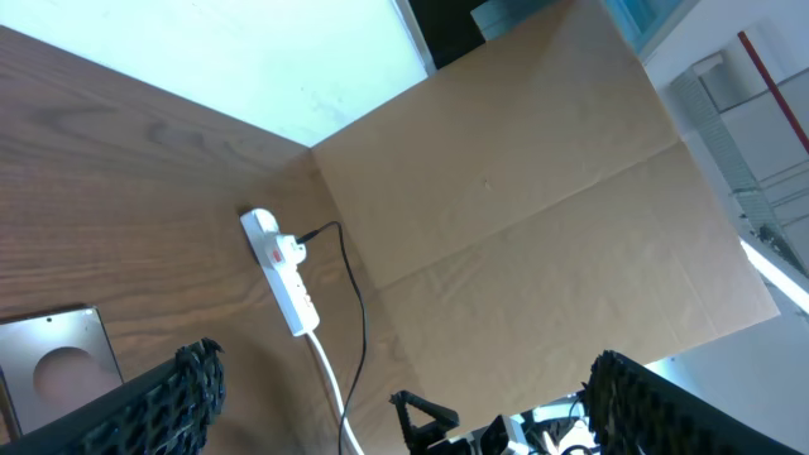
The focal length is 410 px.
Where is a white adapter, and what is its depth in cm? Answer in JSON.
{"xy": [279, 252], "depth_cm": 60.9}
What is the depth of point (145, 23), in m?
0.488
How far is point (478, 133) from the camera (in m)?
0.964
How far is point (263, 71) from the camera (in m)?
0.690
